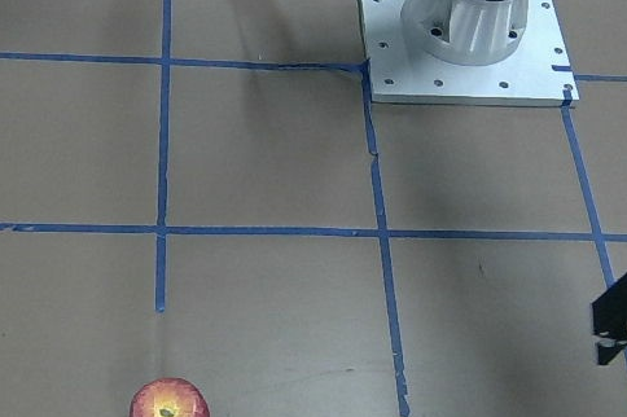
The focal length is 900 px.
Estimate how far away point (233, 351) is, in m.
0.90
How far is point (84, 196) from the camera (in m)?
0.99
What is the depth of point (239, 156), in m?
1.03
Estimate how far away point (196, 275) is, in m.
0.95
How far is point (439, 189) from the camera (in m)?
1.02
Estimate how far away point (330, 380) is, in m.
0.89
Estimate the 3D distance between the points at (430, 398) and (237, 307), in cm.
21.4
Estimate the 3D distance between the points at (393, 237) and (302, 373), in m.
0.20
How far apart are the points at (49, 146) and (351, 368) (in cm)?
42.7
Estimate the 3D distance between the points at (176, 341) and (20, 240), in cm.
20.5
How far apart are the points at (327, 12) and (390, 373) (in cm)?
50.9
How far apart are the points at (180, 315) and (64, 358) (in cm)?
12.4
